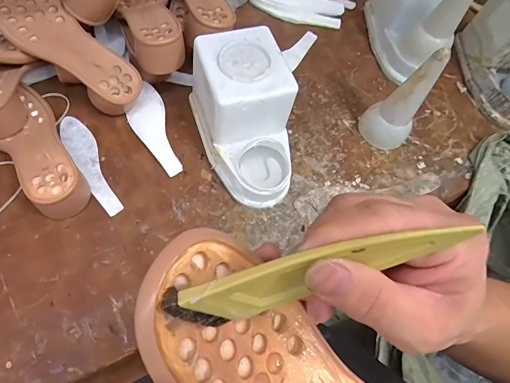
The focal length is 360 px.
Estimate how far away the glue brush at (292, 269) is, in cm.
16.1
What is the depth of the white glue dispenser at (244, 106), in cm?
45.1
